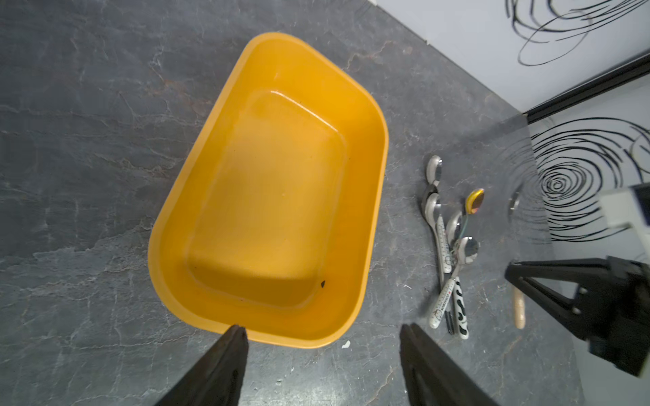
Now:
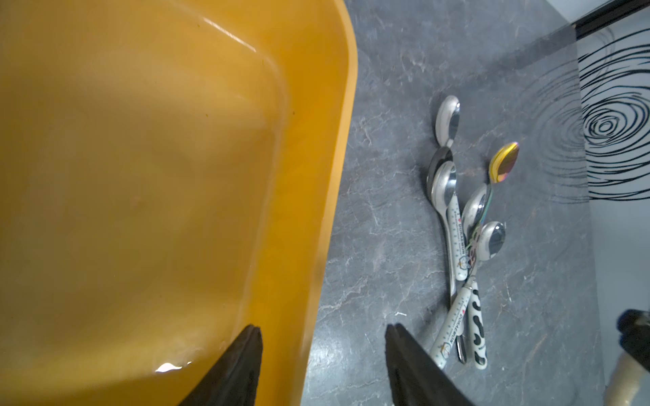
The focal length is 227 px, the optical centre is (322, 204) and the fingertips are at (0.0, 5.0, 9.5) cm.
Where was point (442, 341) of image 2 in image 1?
[435, 309]
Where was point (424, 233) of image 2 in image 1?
[421, 238]
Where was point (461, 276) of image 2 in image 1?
[447, 270]
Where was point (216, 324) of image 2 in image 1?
[311, 262]
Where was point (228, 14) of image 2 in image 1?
[324, 112]
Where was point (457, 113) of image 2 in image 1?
[440, 166]
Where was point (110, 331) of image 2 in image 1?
[269, 251]
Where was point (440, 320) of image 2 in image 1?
[434, 297]
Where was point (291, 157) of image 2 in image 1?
[352, 179]
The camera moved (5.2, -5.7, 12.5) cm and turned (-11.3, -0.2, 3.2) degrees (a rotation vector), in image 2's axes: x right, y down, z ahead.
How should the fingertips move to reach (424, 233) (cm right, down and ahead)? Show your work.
Match in image 1: (421, 238)
Lens distortion: small
Corrected for the turn = (421, 238) rotated by (11.3, 0.2, -3.2) degrees = (422, 187)
Shift in y = 187 - 233 = -46 px
Pixels from centre = 187 - 204 = -17 px
Depth = (focal length · move down - pixels from centre · move ahead) / shift = (227 · (-5.7) - (-17) · 12.5) / (-46) = (-1293.9 - (-212.5)) / (-46) = -1081.4 / (-46) = 23.5 cm
Right of the camera ≈ 10.5 cm
Down from the camera ≈ 2.7 cm
From the fingertips = (right, down, depth) - fingertips = (10.5, 2.7, 23.5) - (0.0, 5.0, 9.5) = (10.5, -2.3, 14.0) cm
Between the fingers? no
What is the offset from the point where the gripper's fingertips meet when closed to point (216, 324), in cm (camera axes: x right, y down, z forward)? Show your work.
Match in image 1: (311, 262)
Lens distortion: small
Corrected for the turn = (311, 262) rotated by (11.3, 0.2, -3.2) degrees = (314, 217)
Shift in y = 217 - 324 = -107 px
Pixels from centre = 217 - 204 = 13 px
Depth = (focal length · move down - pixels from centre · move ahead) / shift = (227 · (-5.7) - 13 · 12.5) / (-107) = (-1293.9 - 162.5) / (-107) = -1456.4 / (-107) = 13.6 cm
Right of the camera ≈ -6.4 cm
Down from the camera ≈ 6.7 cm
From the fingertips = (right, down, depth) - fingertips = (-6.4, 6.7, 13.6) - (0.0, 5.0, 9.5) = (-6.4, 1.7, 4.1) cm
Between the fingers? no
